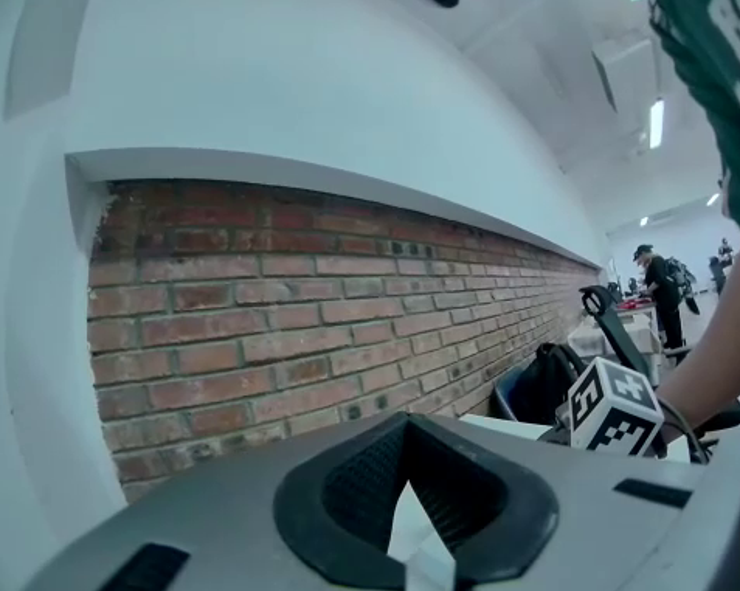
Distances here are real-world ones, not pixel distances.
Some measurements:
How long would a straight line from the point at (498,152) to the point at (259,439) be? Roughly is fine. Approximately 146 cm.
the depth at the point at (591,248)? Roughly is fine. Close to 217 cm.
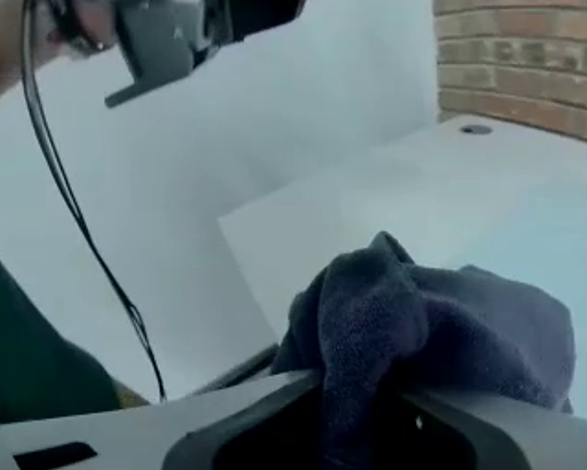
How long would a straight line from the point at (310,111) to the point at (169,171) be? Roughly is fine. Approximately 30 cm.
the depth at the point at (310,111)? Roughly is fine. Close to 55 cm.
